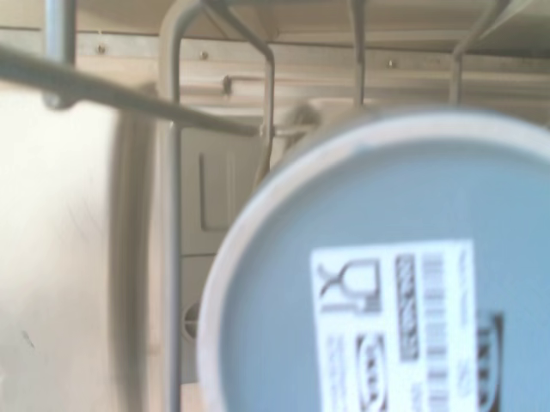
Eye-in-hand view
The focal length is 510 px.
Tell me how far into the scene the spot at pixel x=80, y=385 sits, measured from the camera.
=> Roughly 37.1 cm.
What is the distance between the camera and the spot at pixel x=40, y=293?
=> Somewhere near 36.3 cm.
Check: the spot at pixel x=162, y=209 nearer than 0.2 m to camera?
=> No
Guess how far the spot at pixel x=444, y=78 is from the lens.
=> Its depth is about 43.1 cm.
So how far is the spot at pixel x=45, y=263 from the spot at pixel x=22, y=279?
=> Approximately 1.9 cm.
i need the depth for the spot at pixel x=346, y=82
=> It's roughly 41.0 cm from the lens.
